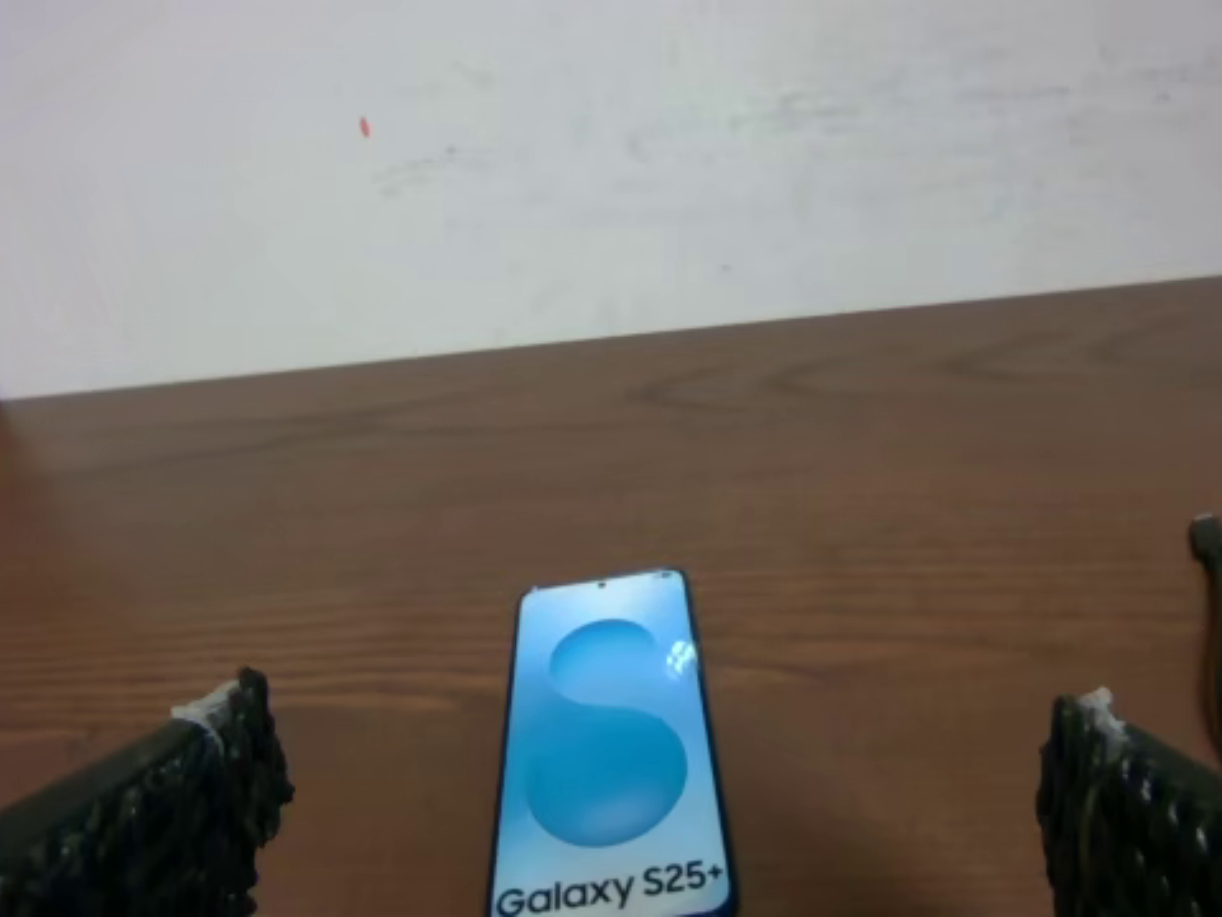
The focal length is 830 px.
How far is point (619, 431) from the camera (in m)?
0.499
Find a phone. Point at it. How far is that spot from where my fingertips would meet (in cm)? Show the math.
Where the fingertips would meet: at (660, 752), depth ≈ 9.5 cm
Phone: at (614, 829), depth ≈ 26.2 cm
Forward = object depth - fingertip depth = 26.2 - 9.5 = 16.7 cm
Right of the fingertips ≈ -1.6 cm
Down from the fingertips ≈ 8.4 cm
Straight-line distance = √(forward² + right² + down²) = √(16.7² + (-1.6)² + 8.4²) = 18.8 cm
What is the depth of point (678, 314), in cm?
61.1
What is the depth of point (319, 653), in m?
0.362
